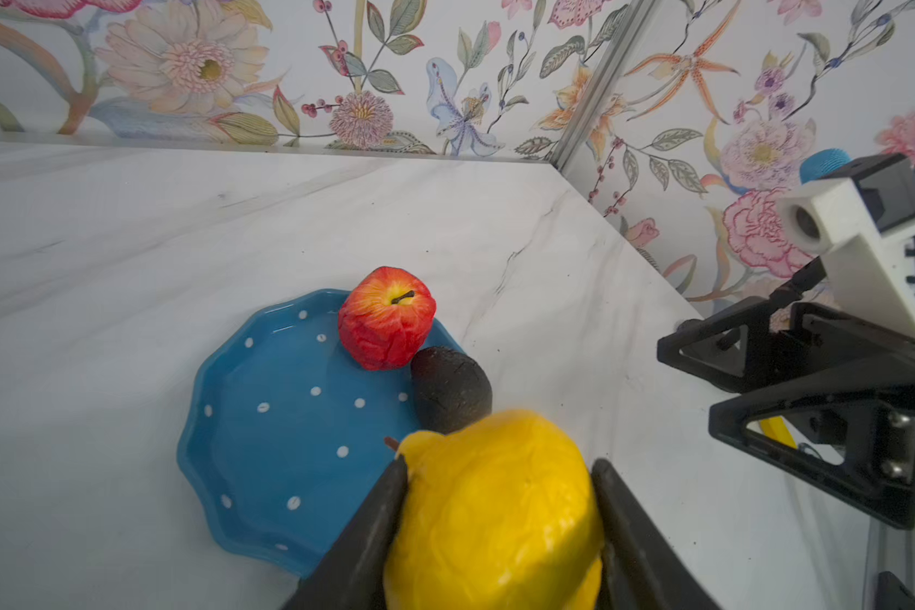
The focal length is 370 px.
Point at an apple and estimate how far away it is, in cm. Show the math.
Location: (387, 311)
Endpoints: (351, 291), (421, 347)
Apparent size = sqrt((421 - 351)^2 + (347 - 291)^2) = 90 px
Real size: about 6.4 cm
Depth = focal length * real size / apparent size = 370 * 6.4 / 90 = 26.3 cm
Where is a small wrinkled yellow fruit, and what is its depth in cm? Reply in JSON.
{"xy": [500, 536], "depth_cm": 6.6}
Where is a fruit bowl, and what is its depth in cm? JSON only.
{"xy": [285, 456], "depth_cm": 23.5}
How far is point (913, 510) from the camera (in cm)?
14.1
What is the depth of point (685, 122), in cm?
67.3
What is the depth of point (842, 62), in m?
0.513
